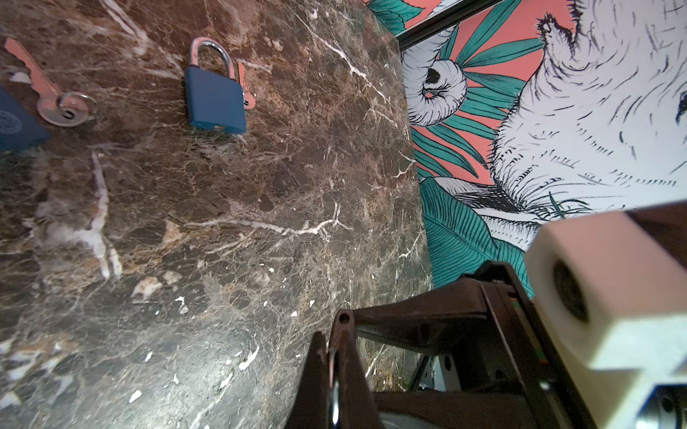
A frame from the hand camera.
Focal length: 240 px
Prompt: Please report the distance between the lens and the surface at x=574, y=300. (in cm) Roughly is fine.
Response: 8 centimetres

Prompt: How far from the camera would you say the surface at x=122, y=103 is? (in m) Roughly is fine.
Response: 0.16 metres

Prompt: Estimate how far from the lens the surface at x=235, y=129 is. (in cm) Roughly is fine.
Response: 21 centimetres

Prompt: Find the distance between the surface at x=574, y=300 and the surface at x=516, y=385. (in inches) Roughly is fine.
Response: 2 inches

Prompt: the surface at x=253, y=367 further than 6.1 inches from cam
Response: Yes

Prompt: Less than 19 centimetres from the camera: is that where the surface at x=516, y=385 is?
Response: Yes

